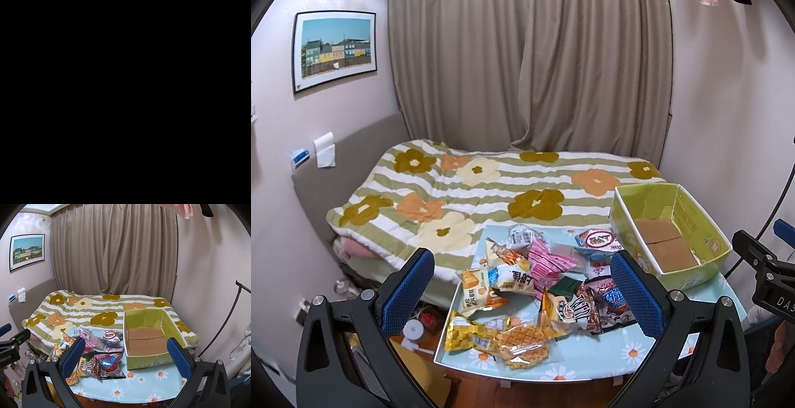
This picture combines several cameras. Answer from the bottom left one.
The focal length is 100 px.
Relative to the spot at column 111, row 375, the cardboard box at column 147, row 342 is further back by 185 mm.
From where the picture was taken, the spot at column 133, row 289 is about 1603 mm away.
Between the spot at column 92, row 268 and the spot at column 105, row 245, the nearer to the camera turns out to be the spot at column 105, row 245.
